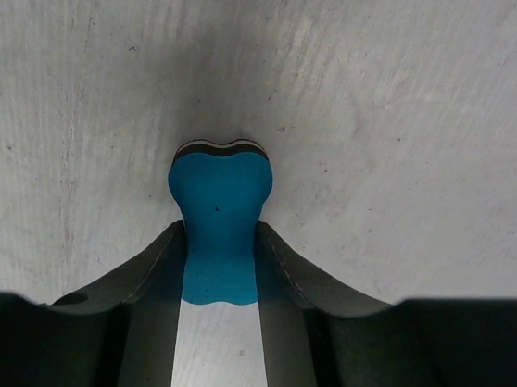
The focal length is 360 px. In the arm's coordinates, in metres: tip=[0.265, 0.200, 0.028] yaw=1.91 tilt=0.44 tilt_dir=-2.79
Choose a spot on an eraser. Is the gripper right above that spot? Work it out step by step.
Eraser: pixel (220, 213)
Where the gripper would land: (218, 232)
Gap right in the image ≈ 0.001 m
Gap up in the image ≈ 0.010 m
Image right, in the arm's axes = (cos(yaw), sin(yaw)) = (cos(1.91), sin(1.91)) = (-0.333, 0.943)
Image up, in the arm's axes = (-sin(yaw), cos(yaw)) = (-0.943, -0.333)
Move = gap right * image right + gap up * image up = 0.001 * (-0.333, 0.943) + 0.010 * (-0.943, -0.333) = (-0.010, -0.002) m
New position = tip + move = (0.265, 0.200) + (-0.010, -0.002) = (0.255, 0.198) m
Distance to move = sqrt((-0.010)^2 + (-0.002)^2) = 0.010 m
Lined up (within 0.02 m)? 0.010 < 0.02, so yes
